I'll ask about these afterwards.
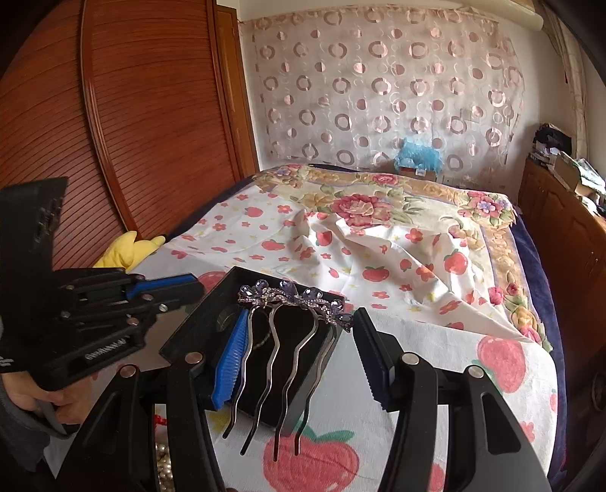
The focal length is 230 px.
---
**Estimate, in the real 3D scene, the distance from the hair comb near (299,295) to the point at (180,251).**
33.6cm

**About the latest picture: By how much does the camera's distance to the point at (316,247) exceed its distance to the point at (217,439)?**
59.7cm

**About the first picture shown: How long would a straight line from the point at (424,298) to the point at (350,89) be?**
167.6cm

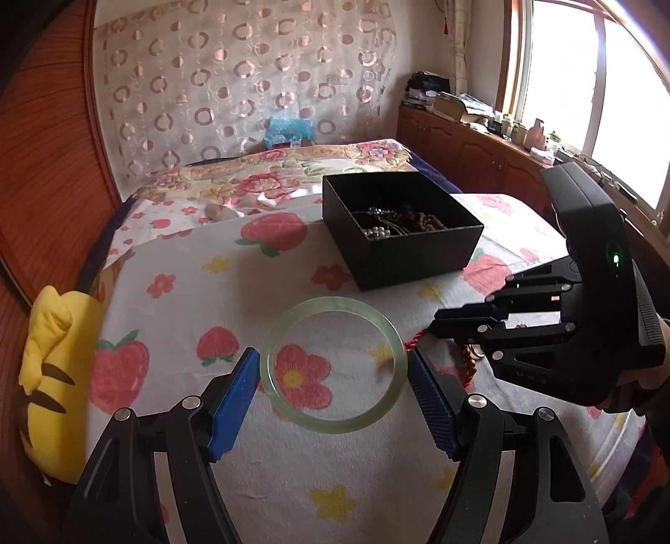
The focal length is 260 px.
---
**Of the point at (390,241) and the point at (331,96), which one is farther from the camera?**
the point at (331,96)

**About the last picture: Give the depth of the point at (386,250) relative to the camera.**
19.3cm

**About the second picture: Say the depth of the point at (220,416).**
6.8cm

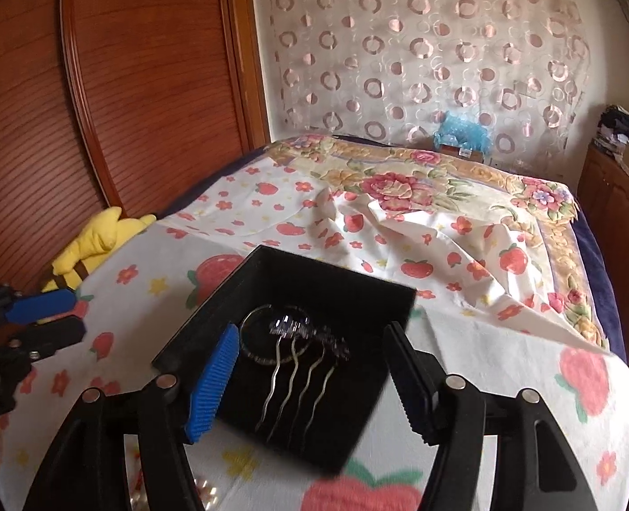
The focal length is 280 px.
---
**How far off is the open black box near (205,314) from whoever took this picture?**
17.4cm

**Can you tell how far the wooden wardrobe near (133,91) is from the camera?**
61.2cm

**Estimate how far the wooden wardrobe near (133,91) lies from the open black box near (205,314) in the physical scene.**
86.2cm

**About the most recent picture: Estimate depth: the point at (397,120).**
165.9cm

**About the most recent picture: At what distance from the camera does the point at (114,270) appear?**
29.5cm

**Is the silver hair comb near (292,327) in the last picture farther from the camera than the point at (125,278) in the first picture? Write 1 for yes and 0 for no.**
1

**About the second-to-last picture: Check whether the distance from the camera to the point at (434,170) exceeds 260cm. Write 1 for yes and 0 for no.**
0

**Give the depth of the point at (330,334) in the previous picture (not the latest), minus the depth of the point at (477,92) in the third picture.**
-110.5cm

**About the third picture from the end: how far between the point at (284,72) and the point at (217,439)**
218.2cm

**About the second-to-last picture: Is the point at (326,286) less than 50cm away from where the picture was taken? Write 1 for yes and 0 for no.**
1

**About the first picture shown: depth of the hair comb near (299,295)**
12.8cm

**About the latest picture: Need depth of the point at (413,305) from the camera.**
15.8cm

